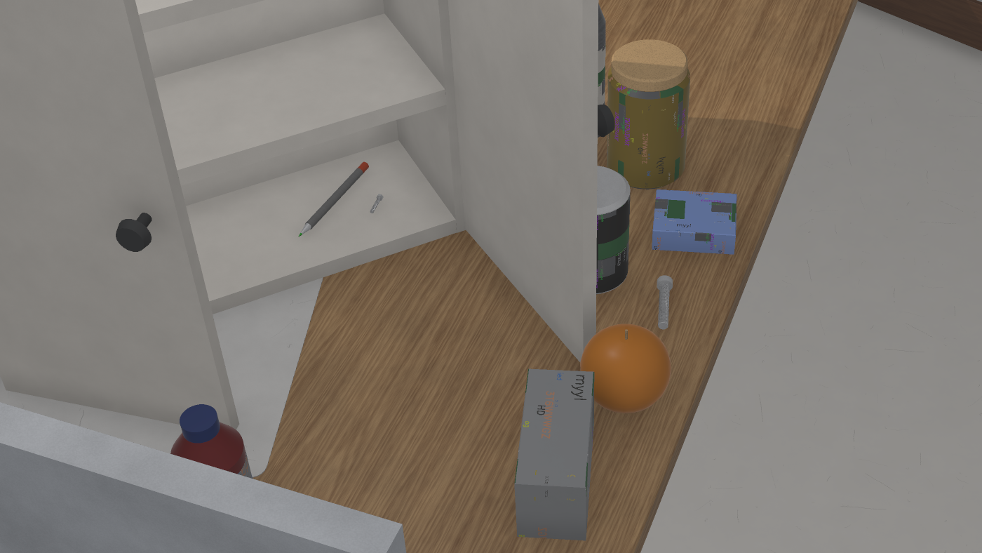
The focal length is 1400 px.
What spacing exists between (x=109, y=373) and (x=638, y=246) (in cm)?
53.9

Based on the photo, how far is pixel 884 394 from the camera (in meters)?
2.145

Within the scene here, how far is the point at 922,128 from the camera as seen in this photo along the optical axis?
8.658ft

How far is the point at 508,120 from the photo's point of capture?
1.256 m

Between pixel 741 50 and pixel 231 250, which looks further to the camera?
pixel 741 50

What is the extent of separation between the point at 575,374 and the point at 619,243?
18.9 centimetres

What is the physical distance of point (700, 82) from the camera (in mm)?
1648

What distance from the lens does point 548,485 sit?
1.120 metres

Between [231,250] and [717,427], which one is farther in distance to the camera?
[717,427]

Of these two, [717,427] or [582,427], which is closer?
[582,427]

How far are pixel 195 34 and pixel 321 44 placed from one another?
0.126 meters

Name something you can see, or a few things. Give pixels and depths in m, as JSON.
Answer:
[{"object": "box", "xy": [694, 222], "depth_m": 1.420}, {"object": "bolt", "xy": [663, 300], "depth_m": 1.357}]

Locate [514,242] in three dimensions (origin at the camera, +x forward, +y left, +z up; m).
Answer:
(1.350, -0.023, 0.033)

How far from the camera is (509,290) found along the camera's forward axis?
1.396 meters

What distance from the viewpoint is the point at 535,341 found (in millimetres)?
1341

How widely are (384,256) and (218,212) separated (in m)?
0.189

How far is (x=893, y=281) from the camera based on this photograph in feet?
7.651

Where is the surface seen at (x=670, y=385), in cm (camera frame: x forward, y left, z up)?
(129.0, -16.5, -10.0)
